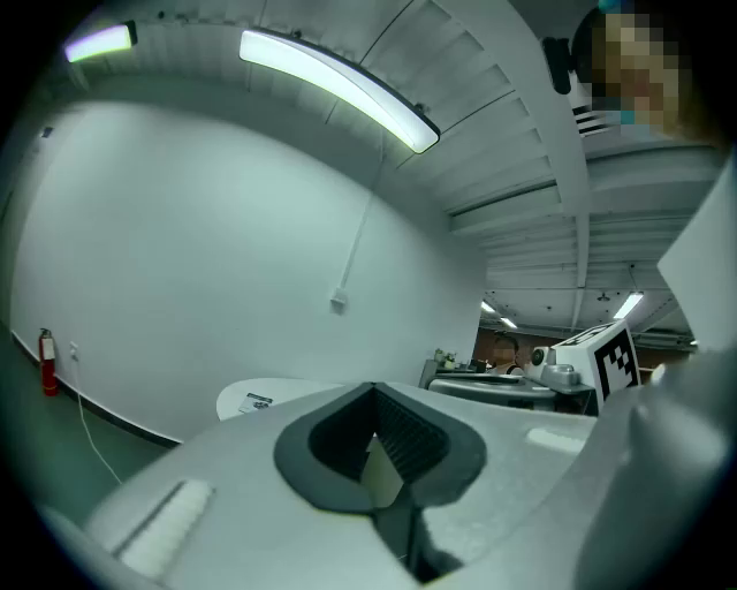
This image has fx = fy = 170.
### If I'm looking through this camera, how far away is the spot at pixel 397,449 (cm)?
7.7

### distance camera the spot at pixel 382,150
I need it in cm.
113.6

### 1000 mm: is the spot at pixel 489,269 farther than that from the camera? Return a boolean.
True

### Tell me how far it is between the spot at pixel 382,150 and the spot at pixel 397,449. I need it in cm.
165.1

